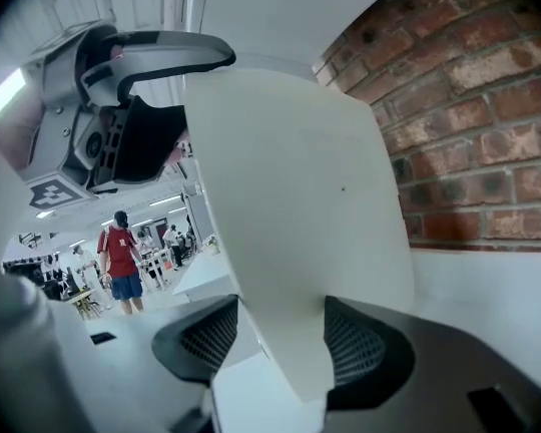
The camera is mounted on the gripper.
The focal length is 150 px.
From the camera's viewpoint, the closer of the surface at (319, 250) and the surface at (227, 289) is the surface at (319, 250).
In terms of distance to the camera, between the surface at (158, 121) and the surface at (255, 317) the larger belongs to the surface at (158, 121).
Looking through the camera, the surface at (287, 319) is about 8 centimeters away.
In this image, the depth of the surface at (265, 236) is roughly 9 centimeters.
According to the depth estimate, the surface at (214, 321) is 7 centimeters from the camera.
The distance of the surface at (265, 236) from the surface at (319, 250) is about 4 centimeters.
